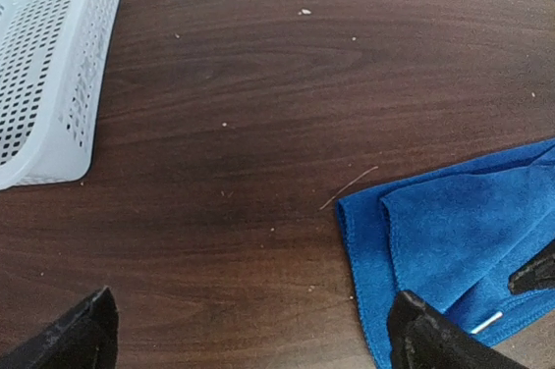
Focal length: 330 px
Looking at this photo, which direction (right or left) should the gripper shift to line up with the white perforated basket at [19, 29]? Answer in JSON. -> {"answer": "left"}
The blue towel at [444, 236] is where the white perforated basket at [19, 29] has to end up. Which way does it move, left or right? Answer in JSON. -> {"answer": "right"}
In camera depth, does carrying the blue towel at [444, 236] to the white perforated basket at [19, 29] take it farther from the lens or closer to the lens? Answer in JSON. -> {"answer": "farther"}
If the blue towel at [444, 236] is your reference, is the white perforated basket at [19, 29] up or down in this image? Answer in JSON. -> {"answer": "up"}
